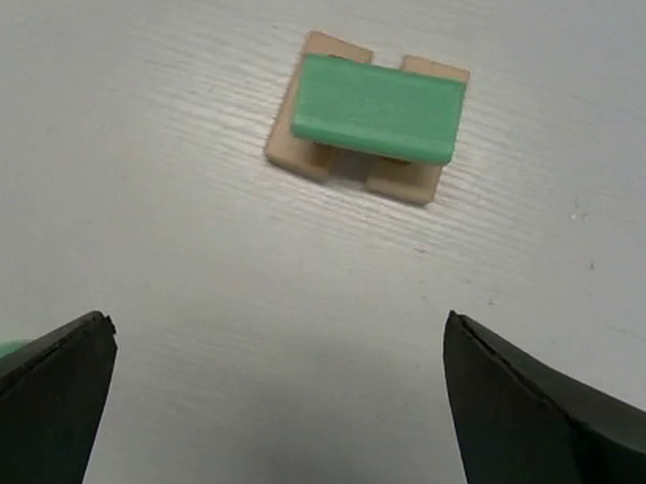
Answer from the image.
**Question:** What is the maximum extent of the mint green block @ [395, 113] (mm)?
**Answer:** 60

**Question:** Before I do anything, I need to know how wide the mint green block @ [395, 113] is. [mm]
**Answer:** 31

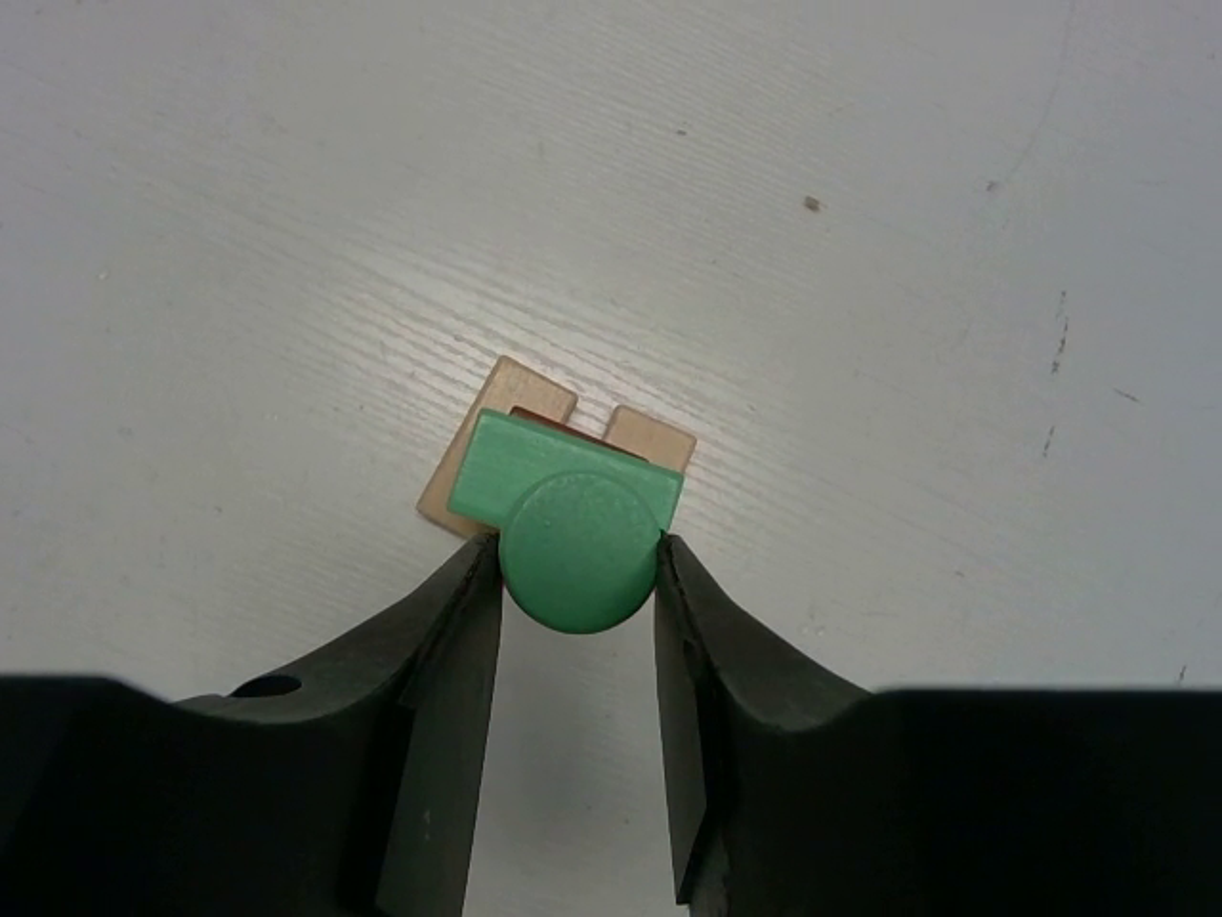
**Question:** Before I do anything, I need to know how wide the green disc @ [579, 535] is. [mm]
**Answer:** 29

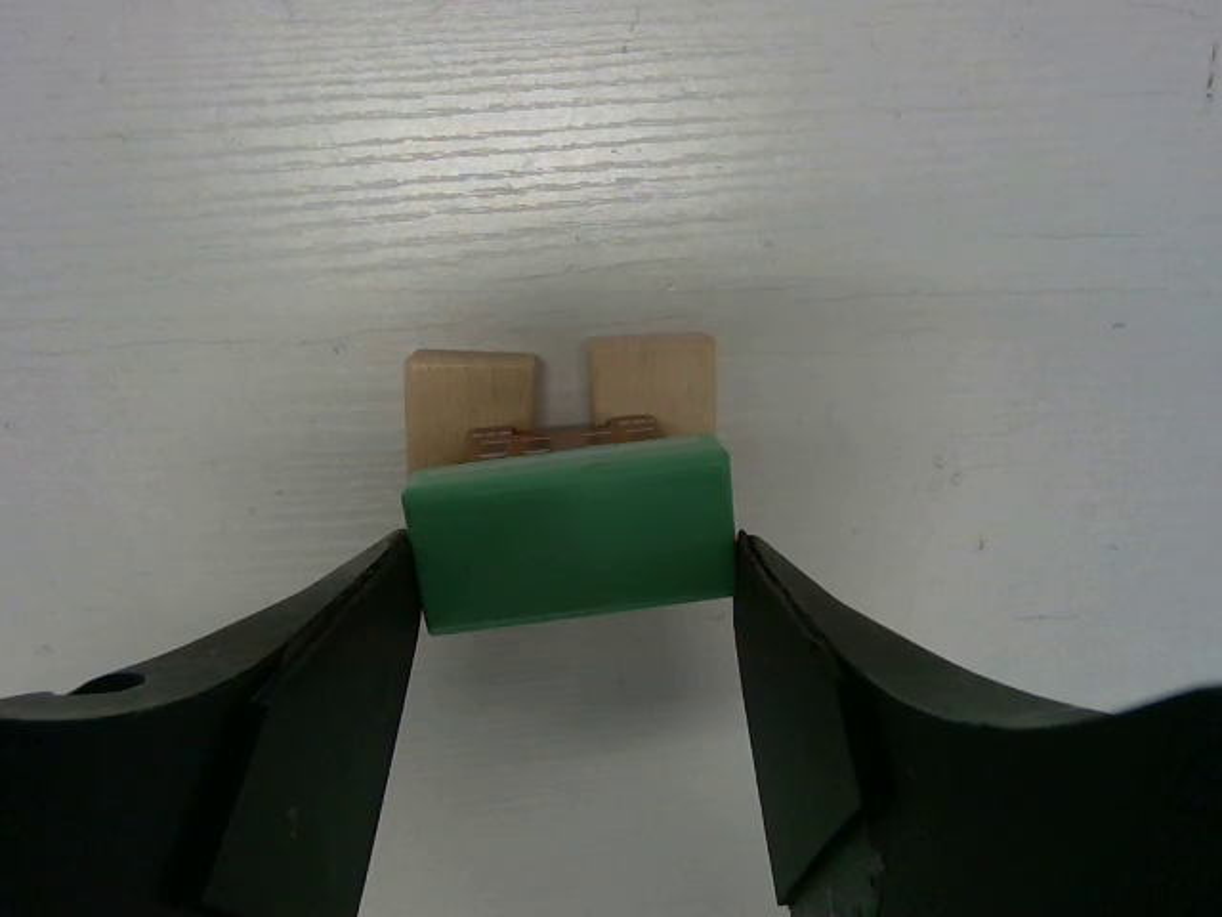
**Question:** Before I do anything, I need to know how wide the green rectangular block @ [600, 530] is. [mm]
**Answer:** 31

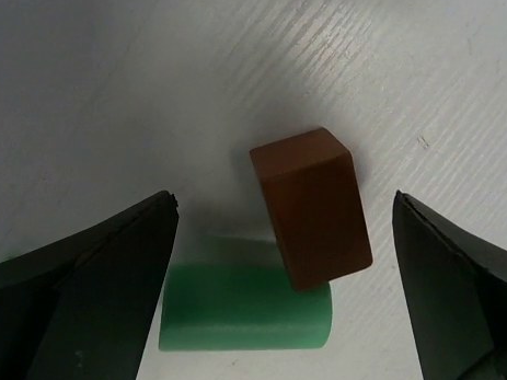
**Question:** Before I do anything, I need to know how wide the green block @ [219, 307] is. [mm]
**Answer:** 29

